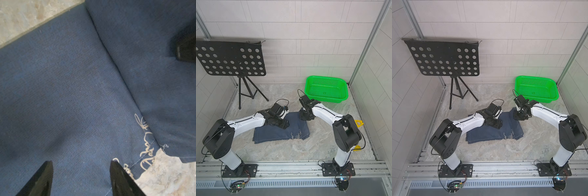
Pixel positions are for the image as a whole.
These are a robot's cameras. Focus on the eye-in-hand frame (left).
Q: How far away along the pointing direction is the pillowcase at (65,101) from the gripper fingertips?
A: 0.057 metres
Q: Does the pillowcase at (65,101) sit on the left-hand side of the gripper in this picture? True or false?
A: True
